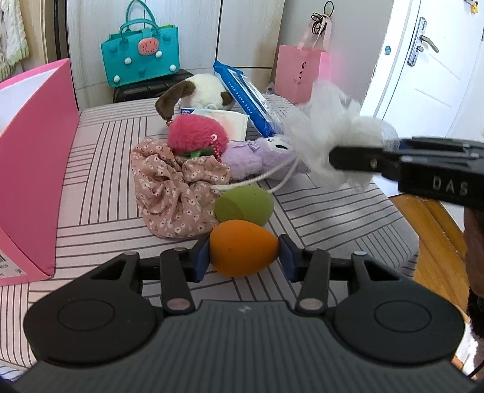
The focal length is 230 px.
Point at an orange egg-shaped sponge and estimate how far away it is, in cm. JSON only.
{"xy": [242, 247], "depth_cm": 13.2}
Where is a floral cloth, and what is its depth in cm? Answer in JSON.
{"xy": [175, 197], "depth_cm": 16.6}
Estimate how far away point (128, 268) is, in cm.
7.8
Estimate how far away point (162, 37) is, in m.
0.659
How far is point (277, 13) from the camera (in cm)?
91.4
